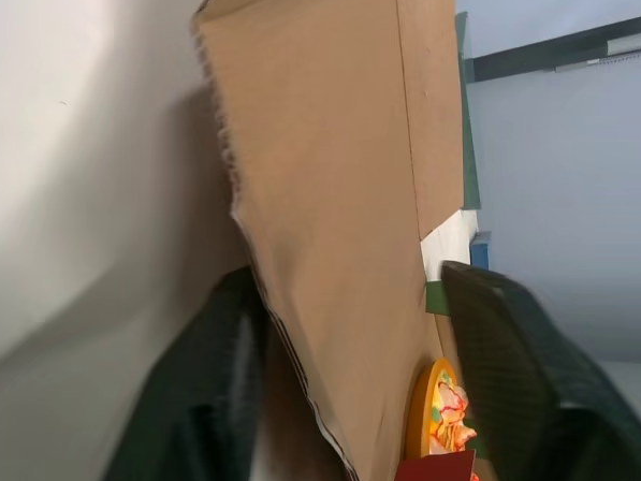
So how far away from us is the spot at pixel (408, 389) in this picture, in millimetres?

291 mm or so.

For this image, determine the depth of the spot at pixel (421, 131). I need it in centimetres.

Around 30.0 cm.

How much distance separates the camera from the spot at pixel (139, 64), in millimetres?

I'd say 96 mm.

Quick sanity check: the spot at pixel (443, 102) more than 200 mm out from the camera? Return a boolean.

True

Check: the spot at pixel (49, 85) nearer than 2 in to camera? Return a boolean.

False

